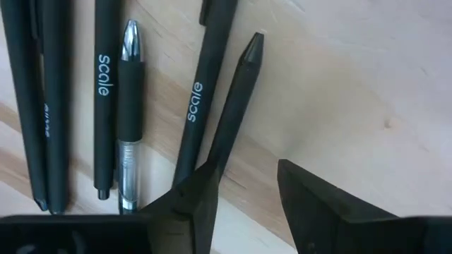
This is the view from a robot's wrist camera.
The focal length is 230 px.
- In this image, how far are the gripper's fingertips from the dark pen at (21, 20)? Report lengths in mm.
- 117 mm
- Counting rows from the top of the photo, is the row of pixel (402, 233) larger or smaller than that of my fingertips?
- larger
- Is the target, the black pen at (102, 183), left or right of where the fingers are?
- left
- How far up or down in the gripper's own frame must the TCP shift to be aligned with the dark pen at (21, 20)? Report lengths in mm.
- up: 65 mm
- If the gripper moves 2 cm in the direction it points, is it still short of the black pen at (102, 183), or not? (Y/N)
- N
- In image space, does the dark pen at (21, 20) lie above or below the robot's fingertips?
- above
